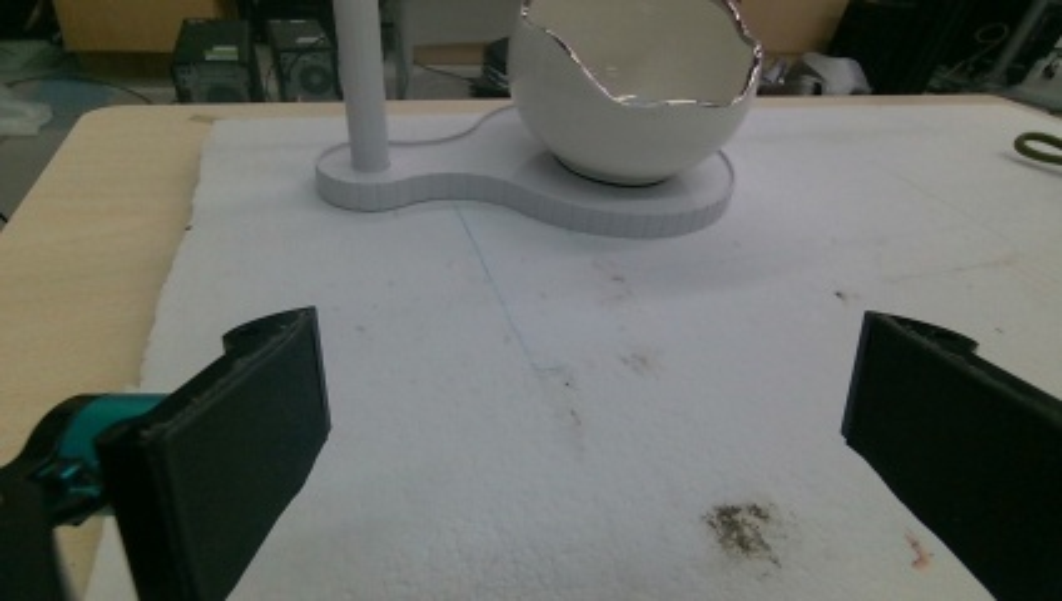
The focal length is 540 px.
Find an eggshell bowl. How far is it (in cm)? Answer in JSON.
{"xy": [632, 68], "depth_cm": 34.6}
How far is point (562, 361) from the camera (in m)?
0.213
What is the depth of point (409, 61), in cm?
170.4
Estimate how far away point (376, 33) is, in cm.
25.4
